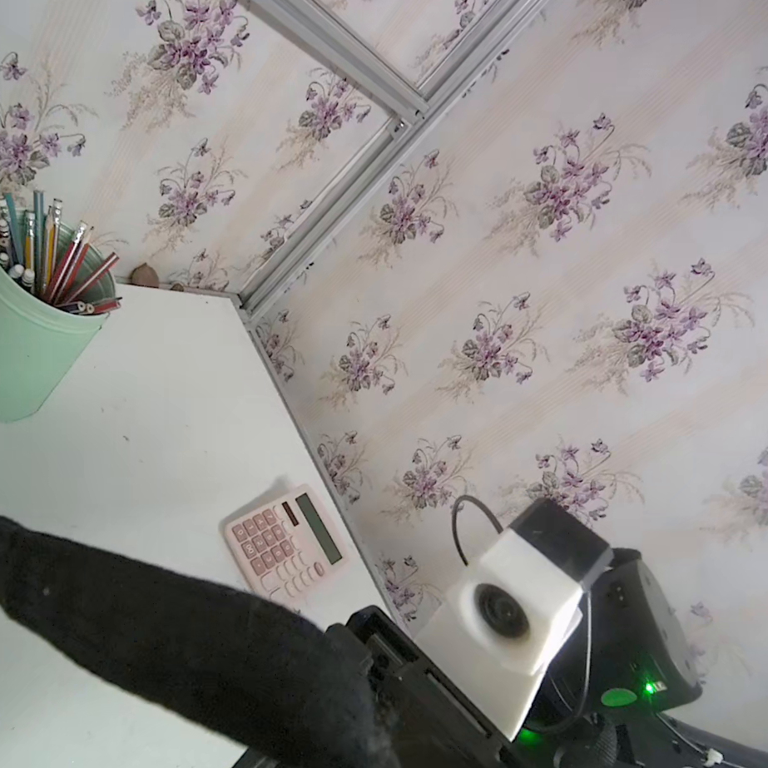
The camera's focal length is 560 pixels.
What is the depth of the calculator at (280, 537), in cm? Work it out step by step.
Real size ≈ 11.8 cm
Edges: (263, 504), (309, 591)
Apparent size = √((309 − 263)² + (591 − 504)²) = 98 px
Distance = focal length × real size ÷ apparent size = 560 × 11.8 ÷ 98 = 67.4 cm
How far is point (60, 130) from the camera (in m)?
0.565
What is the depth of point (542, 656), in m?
0.171
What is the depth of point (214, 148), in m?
0.689
